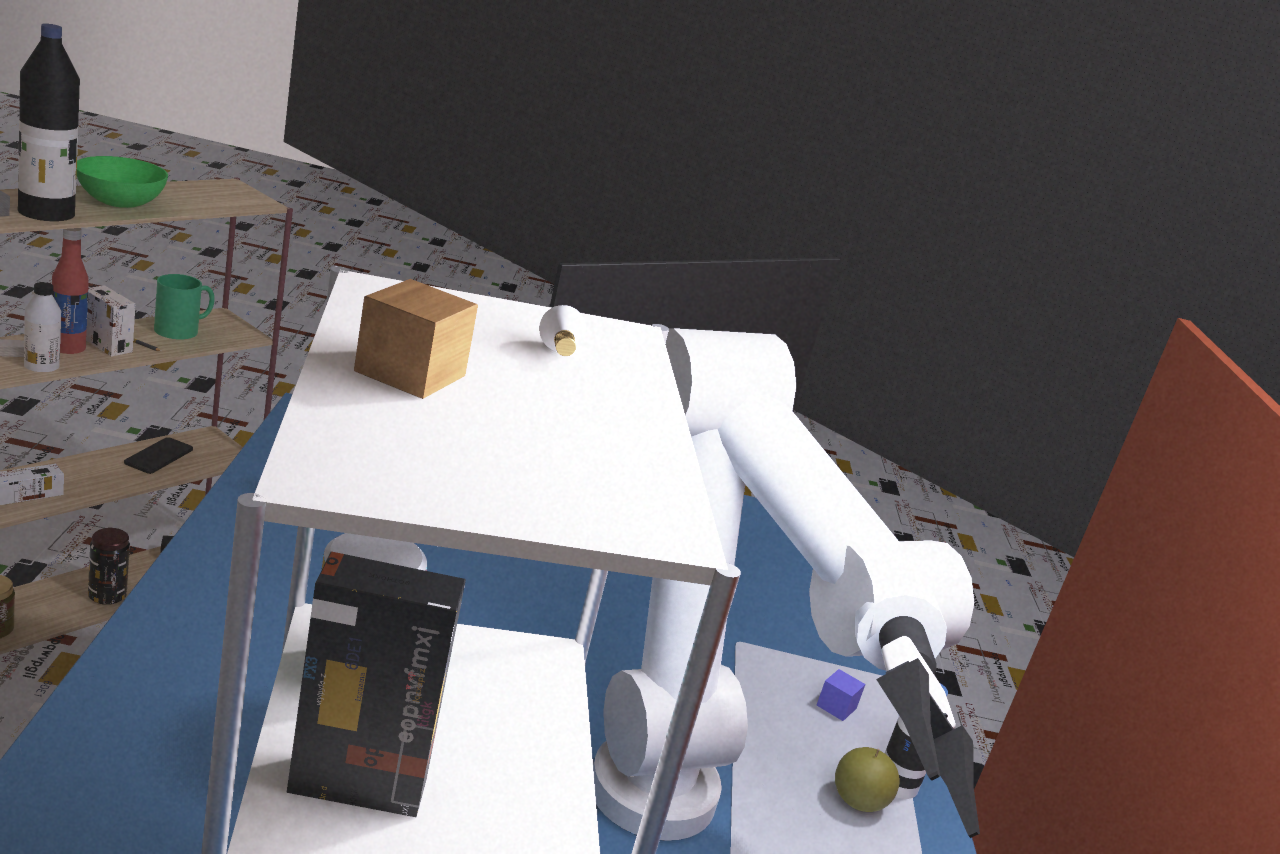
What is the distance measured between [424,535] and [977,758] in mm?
2419

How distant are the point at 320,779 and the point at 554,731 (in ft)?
0.625

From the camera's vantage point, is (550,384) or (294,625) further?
(294,625)

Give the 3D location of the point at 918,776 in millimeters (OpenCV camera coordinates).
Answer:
(318, 398, 1432)

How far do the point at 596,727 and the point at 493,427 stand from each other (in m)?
0.789

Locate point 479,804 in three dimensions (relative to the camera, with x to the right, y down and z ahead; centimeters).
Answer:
(-11.0, 25.9, 86.2)

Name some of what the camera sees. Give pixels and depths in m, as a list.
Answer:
- box [373, 683]: 0.792 m

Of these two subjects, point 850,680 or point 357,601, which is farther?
point 850,680

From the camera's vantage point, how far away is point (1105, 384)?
11.955 ft

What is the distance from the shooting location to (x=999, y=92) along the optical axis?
3.682 metres

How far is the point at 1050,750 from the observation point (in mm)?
2016

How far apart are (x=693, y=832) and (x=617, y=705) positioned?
154mm

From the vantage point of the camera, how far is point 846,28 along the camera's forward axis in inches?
155.82

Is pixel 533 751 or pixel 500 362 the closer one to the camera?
pixel 500 362

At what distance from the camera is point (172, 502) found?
2.974m

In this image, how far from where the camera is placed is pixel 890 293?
4035 millimetres

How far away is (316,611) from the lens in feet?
2.527

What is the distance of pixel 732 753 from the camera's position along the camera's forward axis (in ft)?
4.250
